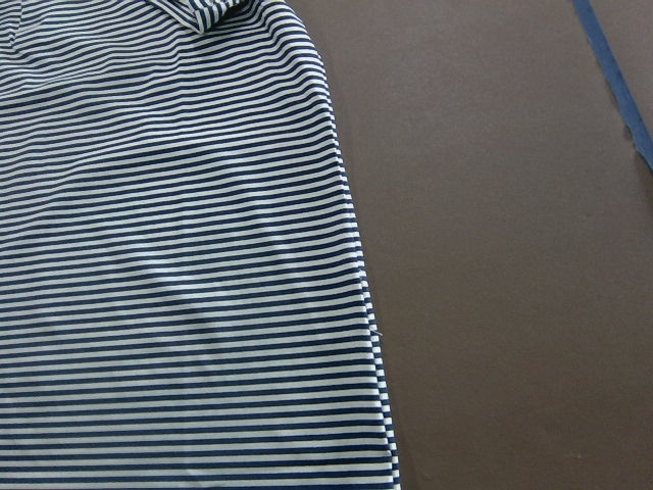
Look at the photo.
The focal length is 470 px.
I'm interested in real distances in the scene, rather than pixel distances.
What distance is there between the spot at (542, 259) and the spot at (502, 277)?
Answer:
1 inch
What is the depth value of the spot at (502, 277)?
Answer:
11 inches
Give me the range from the camera to the spot at (358, 28).
Answer:
13 inches
what depth is the spot at (612, 277) at
Answer:
10 inches
What distance is there between the spot at (339, 36) and the spot at (449, 230)?
Answer:
6 inches
distance camera the spot at (449, 230)
Answer:
11 inches
between the spot at (601, 192) and the spot at (339, 36) which is further from camera
Answer:
the spot at (339, 36)
From the spot at (358, 28), how far is the spot at (601, 192)?
Answer:
8 inches
